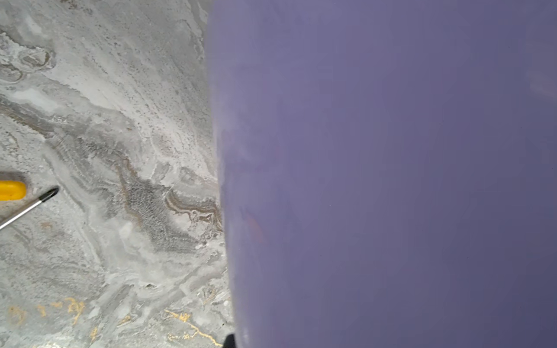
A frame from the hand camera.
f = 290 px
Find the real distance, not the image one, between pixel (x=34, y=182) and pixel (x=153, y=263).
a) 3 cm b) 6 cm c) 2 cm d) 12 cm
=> d)
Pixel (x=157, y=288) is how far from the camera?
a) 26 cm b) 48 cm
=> a)
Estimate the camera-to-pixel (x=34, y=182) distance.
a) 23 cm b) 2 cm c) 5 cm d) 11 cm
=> a)
